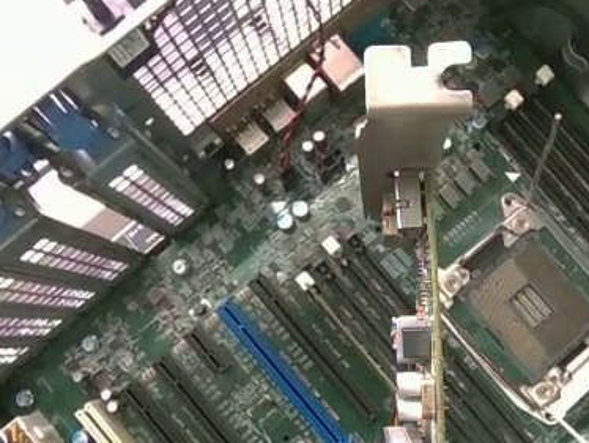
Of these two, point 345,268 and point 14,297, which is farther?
point 345,268

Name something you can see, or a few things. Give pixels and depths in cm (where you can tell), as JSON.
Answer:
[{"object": "open silver processor socket", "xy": [536, 303], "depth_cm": 29.4}, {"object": "thin dark gpu card", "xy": [418, 328]}]

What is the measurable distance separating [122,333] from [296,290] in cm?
8.9

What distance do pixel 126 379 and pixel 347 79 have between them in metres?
0.180

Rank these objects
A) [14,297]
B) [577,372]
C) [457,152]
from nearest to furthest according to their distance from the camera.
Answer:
[14,297]
[577,372]
[457,152]

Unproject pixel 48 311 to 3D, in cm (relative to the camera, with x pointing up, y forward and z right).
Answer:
(-4.0, 28.6, -10.8)

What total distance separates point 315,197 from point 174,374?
0.367 feet

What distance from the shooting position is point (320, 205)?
0.317m

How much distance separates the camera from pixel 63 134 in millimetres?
210

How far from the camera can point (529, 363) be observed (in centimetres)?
28.8

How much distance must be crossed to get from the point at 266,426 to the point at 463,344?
105 millimetres

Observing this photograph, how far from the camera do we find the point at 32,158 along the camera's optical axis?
0.705 feet

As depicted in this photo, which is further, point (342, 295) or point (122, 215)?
point (342, 295)

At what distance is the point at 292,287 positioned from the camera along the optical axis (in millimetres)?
309

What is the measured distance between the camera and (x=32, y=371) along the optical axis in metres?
0.318

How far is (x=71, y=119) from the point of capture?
209mm

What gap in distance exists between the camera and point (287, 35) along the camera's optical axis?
10.99 inches

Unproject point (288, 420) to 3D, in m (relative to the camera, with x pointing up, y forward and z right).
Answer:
(-0.097, 0.298, -0.003)
